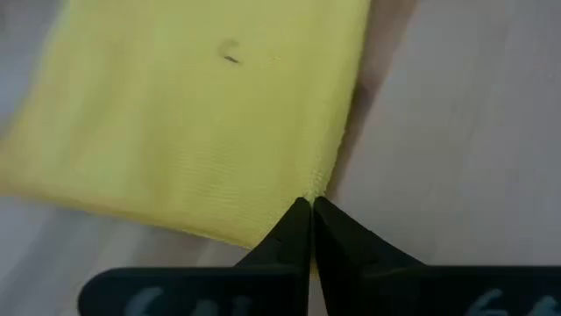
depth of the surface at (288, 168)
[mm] 127mm
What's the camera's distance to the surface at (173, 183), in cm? 13.5cm
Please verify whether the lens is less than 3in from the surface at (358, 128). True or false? false
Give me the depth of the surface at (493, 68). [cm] 12.3cm
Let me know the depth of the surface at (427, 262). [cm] 10.6cm
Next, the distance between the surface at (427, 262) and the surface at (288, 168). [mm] 66mm
